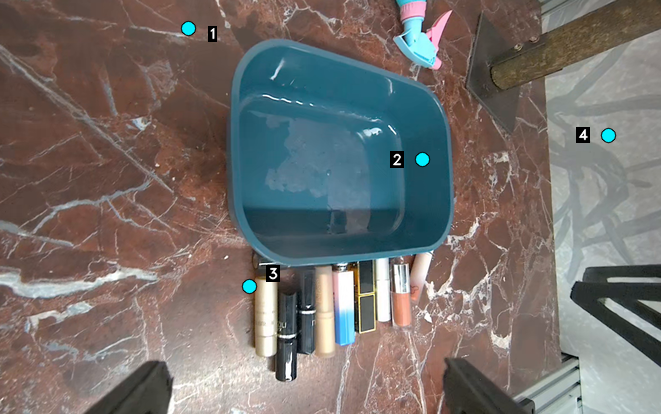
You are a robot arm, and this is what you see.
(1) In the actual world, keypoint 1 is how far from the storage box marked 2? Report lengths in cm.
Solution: around 28.2cm
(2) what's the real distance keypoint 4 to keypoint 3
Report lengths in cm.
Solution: around 76.1cm
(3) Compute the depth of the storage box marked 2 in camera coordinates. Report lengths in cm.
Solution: around 36.3cm
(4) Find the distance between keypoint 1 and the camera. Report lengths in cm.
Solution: around 24.3cm
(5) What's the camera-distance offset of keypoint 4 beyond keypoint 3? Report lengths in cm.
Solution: around 37.2cm
